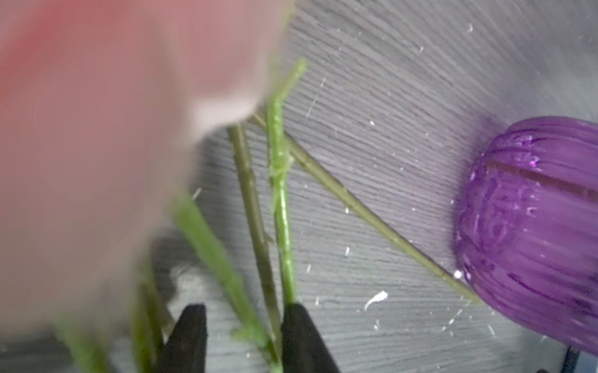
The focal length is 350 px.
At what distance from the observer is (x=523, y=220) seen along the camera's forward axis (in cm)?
19.0

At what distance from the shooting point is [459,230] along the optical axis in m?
0.22

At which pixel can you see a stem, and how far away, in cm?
(281, 206), 12.2 cm

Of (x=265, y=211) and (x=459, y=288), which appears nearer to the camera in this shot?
(x=265, y=211)

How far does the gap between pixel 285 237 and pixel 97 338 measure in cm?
6.2

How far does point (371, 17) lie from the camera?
0.419 feet

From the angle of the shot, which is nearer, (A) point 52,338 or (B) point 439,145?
(A) point 52,338

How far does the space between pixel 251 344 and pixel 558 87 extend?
26.8 cm

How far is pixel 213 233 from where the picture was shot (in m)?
0.11

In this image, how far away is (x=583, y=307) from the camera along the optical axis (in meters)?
0.18

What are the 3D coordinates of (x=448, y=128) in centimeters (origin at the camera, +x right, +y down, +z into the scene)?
(7.1, -2.8, 18.6)

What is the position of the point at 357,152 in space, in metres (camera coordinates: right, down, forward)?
(0.022, -0.014, 0.144)

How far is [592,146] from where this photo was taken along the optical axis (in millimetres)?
185

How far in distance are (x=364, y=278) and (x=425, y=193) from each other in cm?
5.1

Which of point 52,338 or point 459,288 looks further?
point 459,288

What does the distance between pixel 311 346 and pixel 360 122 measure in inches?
3.29

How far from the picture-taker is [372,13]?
127 millimetres

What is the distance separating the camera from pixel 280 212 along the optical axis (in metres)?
0.12
